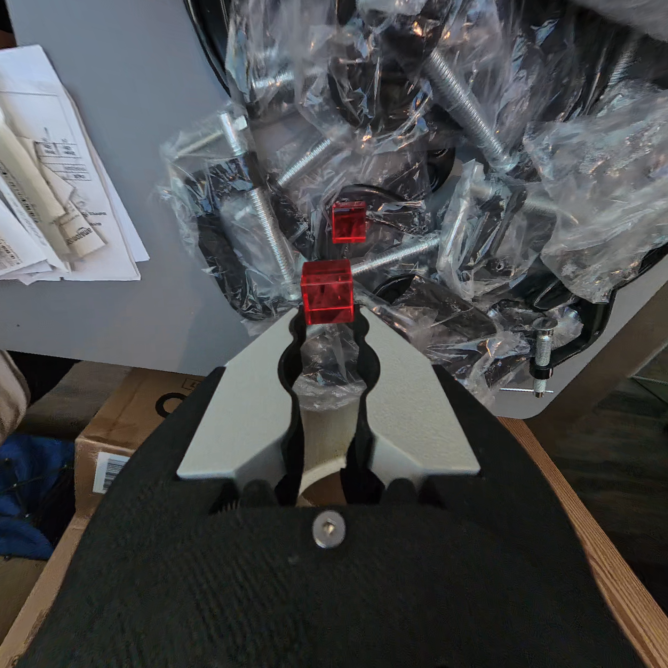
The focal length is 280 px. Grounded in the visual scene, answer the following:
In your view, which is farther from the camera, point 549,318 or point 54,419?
point 54,419

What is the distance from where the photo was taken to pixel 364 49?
0.147 metres

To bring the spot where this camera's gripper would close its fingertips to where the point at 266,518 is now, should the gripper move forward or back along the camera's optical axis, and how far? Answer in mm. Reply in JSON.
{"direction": "back", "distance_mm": 101}

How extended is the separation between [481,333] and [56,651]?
0.914ft

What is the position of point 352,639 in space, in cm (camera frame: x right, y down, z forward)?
(0.3, 4.2, 3.9)

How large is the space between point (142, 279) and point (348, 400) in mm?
232

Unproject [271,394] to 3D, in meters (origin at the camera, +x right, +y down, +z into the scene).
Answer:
(-0.019, 0.018, 0.084)

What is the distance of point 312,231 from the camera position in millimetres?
234

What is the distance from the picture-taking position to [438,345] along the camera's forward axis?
0.850 feet

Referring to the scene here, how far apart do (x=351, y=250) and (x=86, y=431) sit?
355 millimetres

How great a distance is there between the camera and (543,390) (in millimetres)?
331

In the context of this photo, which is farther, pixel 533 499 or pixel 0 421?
pixel 0 421

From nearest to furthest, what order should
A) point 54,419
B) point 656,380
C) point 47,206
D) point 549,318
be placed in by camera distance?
point 47,206, point 549,318, point 54,419, point 656,380

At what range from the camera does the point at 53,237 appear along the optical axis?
23.0 centimetres

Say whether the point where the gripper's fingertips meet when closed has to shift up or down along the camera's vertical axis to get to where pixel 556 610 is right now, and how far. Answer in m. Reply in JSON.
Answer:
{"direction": "down", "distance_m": 0.054}

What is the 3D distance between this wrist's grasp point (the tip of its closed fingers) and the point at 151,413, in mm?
340

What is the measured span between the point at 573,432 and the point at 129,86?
9.036 feet

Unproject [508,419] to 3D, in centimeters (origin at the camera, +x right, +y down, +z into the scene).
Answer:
(57.7, 28.3, 92.4)

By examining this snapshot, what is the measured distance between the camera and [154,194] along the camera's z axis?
8.98 inches

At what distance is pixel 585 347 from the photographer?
0.984 feet

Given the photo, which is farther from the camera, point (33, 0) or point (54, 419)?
point (54, 419)

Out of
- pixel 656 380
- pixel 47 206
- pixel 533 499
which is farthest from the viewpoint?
pixel 656 380

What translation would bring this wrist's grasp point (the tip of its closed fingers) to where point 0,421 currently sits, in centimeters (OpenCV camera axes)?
(-43.9, 12.8, 21.7)

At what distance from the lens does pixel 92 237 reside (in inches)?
9.27

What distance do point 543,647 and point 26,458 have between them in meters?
2.030

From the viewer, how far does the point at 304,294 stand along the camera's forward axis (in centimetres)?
13.4

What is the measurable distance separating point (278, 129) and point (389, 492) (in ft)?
0.802
